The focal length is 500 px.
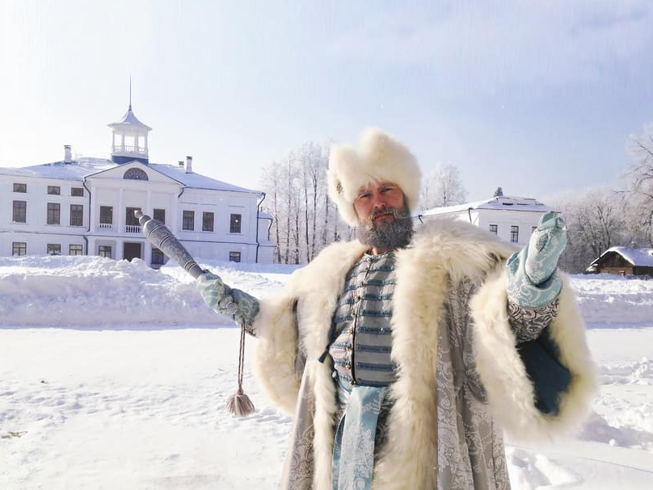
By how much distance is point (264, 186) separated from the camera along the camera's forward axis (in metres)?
41.5

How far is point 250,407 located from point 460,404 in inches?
47.9

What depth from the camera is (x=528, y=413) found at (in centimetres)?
177

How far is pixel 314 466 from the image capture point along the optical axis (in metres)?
2.26

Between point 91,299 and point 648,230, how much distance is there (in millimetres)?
27207

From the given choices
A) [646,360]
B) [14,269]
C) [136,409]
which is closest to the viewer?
[136,409]

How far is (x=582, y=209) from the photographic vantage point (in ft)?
113

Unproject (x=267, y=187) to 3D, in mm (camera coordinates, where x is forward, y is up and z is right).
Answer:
(41332, 4709, -4921)

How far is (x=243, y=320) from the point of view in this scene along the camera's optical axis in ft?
8.72

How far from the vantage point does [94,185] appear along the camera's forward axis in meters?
30.3

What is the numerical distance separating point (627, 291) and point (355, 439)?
57.3 feet

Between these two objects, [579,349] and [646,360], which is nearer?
[579,349]

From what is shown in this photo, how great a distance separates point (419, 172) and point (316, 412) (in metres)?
1.26

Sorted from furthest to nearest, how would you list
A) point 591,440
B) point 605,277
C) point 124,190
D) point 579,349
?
1. point 124,190
2. point 605,277
3. point 591,440
4. point 579,349

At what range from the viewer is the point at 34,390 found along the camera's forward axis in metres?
6.20

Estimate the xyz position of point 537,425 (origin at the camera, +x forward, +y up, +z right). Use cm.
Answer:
(179, -63, 74)

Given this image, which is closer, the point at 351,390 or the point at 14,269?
the point at 351,390

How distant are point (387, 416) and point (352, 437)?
0.17 meters

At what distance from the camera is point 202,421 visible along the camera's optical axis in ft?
17.7

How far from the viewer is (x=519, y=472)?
3.71 m

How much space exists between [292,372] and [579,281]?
20751mm

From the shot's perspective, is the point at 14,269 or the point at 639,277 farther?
the point at 639,277

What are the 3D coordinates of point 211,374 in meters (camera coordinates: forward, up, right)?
(7.44, -1.94, -1.73)
